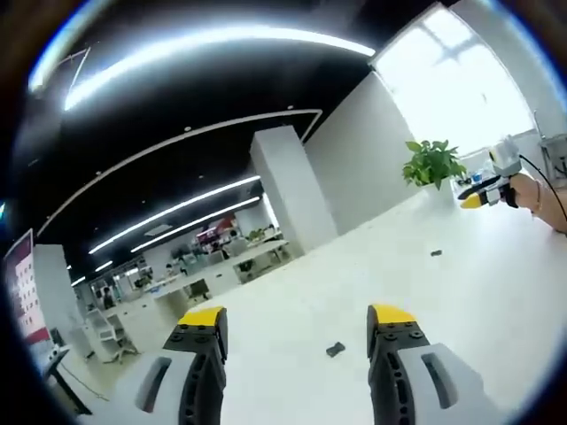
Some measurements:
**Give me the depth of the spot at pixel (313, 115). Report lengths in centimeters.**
278 cm

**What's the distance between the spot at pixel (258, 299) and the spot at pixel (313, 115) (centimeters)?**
301 cm

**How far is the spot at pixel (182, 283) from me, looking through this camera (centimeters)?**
215 cm

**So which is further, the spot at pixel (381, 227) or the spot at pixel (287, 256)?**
the spot at pixel (287, 256)

